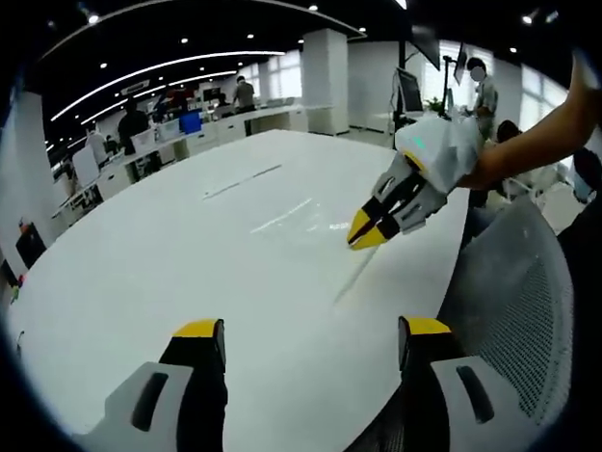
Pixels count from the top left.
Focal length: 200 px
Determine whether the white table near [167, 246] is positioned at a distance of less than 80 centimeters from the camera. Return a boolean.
True
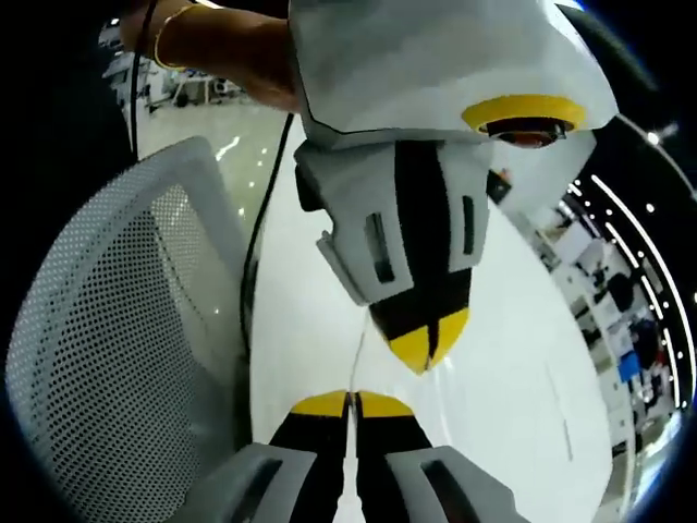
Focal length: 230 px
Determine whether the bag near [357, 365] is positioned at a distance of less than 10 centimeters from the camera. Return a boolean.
False
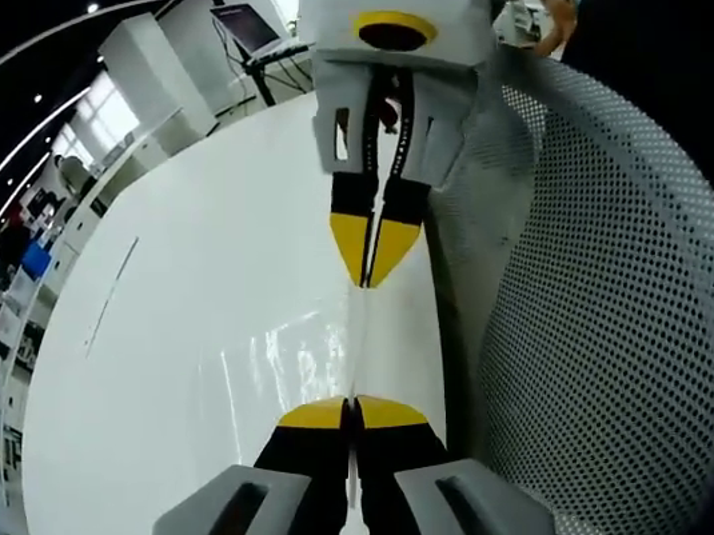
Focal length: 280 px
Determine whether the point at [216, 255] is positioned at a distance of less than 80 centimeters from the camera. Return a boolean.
True
